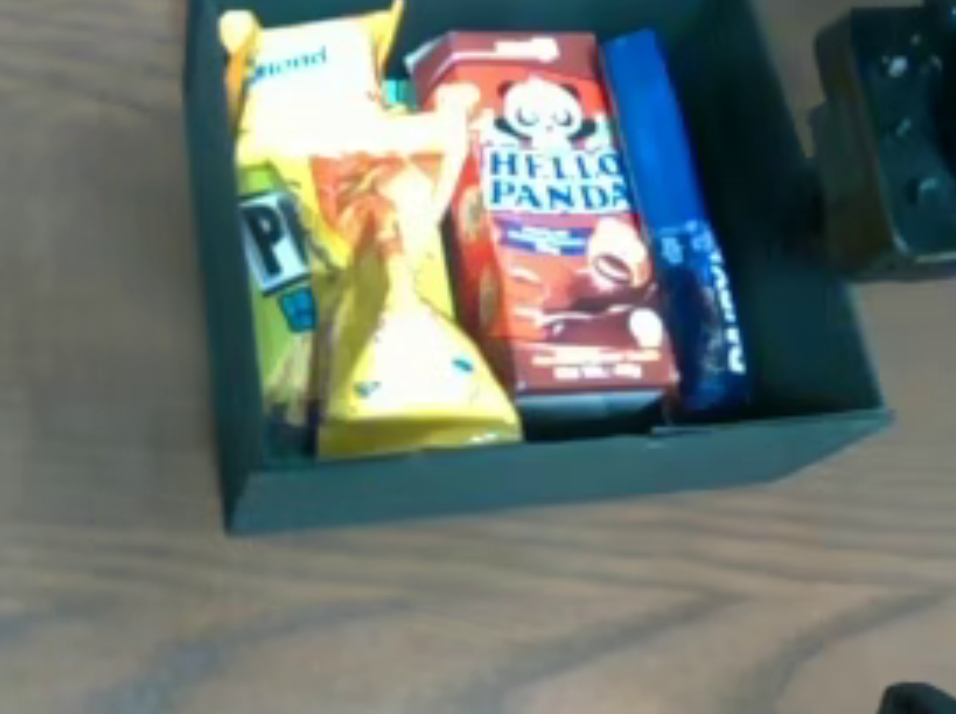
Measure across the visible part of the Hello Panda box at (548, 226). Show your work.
Actual span ~ 6.6 cm
Edges: (451, 247), (633, 208)
Span in pixels = sqrt((633 - 451)**2 + (247 - 208)**2) = 186 px
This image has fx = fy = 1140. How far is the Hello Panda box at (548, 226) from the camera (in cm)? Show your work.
Depth = focal length * actual span / span in pixels = 1140 * 6.6 / 186 = 40.5 cm
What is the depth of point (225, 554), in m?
0.380
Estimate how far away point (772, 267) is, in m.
0.387
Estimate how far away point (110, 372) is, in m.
0.398
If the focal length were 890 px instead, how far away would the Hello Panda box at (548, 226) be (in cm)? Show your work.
Depth = focal length * actual span / span in pixels = 890 * 6.6 / 186 = 31.6 cm
